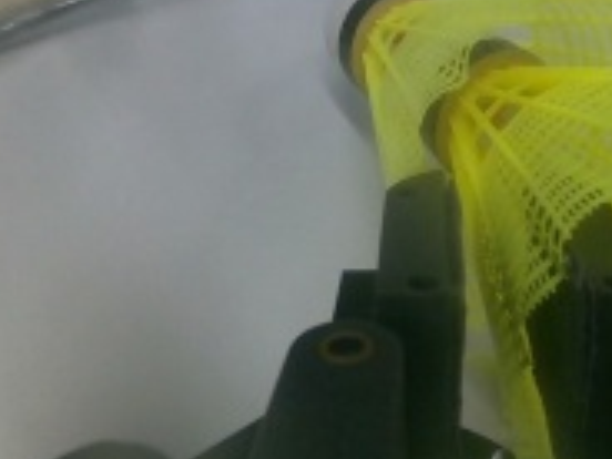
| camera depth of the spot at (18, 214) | 18.1cm |
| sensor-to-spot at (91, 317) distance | 16.2cm |
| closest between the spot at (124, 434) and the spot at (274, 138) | the spot at (124, 434) |
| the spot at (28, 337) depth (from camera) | 16.3cm |
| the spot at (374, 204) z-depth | 15.7cm |
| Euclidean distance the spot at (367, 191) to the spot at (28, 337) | 7.7cm |
